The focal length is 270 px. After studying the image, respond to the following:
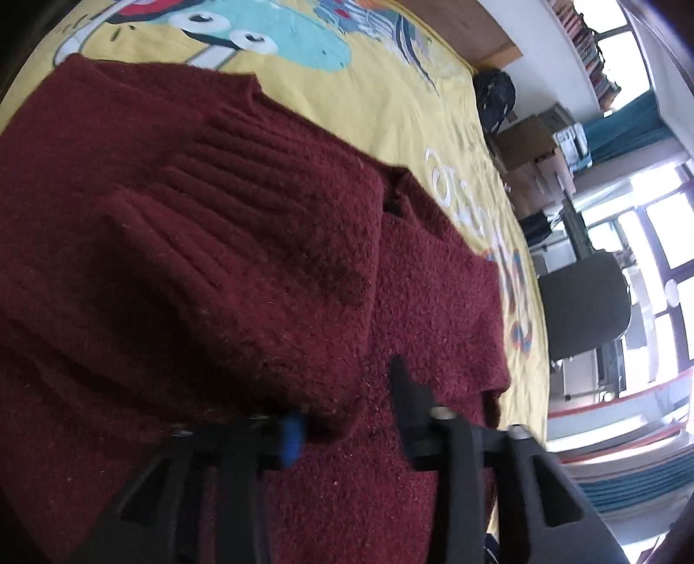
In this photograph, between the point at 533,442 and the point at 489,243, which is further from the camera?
the point at 489,243

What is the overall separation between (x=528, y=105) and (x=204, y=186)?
79.89 inches

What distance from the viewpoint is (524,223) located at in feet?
4.698

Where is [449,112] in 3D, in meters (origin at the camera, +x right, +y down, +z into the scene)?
(0.301, -0.535, 0.628)

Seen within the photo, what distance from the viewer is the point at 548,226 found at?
1328 millimetres

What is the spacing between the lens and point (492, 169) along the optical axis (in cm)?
72.0

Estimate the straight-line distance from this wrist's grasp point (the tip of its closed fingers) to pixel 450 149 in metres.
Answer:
0.531

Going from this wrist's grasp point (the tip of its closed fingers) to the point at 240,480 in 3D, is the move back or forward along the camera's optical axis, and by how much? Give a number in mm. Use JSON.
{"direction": "back", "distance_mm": 86}

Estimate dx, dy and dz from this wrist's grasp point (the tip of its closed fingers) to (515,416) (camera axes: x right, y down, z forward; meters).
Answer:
(0.288, 0.184, 0.226)

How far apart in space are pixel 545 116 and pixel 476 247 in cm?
171.3

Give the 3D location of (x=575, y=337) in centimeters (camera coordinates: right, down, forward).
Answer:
(92.5, 19.2, 77.8)

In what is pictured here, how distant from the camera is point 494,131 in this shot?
1185 millimetres

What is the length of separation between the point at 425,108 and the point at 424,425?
627mm

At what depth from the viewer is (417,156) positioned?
1.154 feet

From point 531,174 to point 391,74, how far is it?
4.503 ft

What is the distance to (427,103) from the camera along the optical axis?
20.19 inches

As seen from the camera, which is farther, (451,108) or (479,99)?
(479,99)

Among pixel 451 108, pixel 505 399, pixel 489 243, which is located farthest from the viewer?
pixel 451 108

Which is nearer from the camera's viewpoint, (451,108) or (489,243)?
(489,243)

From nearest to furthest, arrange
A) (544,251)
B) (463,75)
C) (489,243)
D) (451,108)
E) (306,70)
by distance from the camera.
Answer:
(306,70), (489,243), (451,108), (463,75), (544,251)

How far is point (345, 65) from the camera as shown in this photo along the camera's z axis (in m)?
0.323

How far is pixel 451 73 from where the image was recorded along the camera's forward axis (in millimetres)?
785

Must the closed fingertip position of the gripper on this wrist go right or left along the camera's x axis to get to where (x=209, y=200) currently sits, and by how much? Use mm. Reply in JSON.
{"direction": "left", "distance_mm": 65}

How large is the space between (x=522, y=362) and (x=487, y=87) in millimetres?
1399

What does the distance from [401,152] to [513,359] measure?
1.256ft

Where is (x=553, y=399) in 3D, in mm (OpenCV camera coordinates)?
(1336, 717, 1246)

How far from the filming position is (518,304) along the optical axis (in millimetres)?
470
